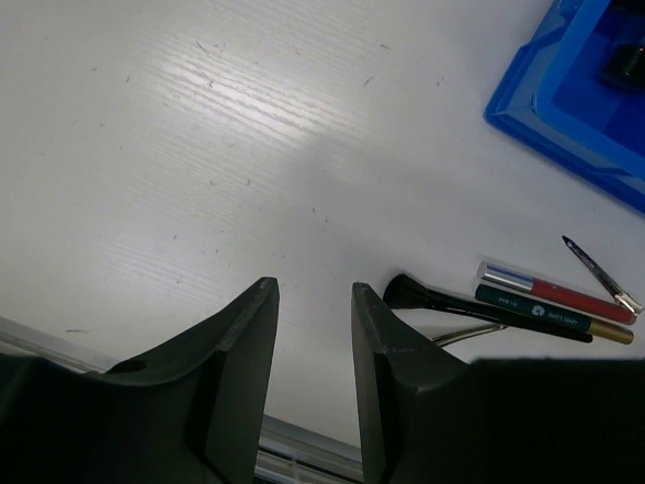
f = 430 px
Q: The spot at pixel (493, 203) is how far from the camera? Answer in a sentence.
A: That's 321 mm.
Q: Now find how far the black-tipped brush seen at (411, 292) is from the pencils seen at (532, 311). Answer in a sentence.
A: It comes to 96 mm.
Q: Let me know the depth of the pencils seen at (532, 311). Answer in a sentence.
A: I'd estimate 328 mm.
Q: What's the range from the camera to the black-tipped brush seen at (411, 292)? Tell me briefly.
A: About 326 mm from the camera.
